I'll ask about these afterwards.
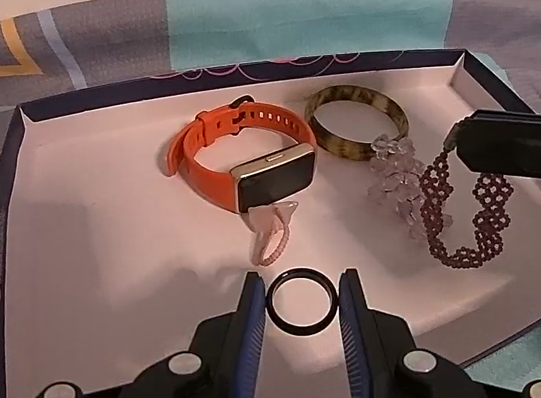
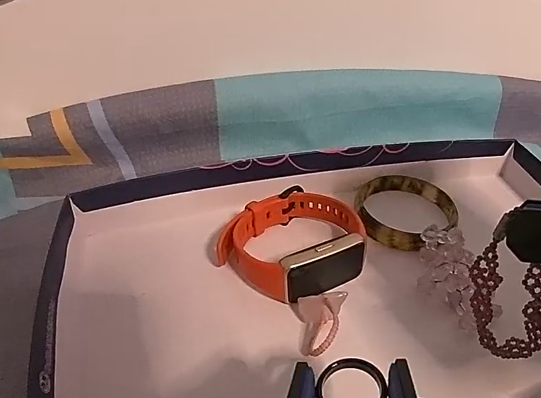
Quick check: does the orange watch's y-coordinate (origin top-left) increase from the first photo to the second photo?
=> Yes
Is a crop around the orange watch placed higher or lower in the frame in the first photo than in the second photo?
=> Higher
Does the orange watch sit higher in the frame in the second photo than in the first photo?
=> No
